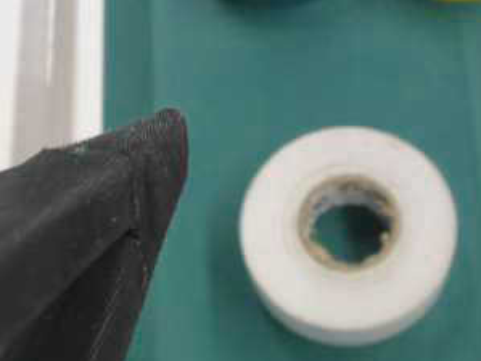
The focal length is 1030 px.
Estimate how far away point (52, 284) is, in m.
0.111
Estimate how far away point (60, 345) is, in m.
0.132
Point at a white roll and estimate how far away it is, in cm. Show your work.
Location: (335, 302)
Edges: (348, 128), (348, 345)
Size in the image = 345 - 128 = 217 px
Physical size ≈ 8.1 cm
Distance = focal length × physical size / size in the image = 1030 × 8.1 / 217 = 38.4 cm
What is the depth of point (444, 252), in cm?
36.6
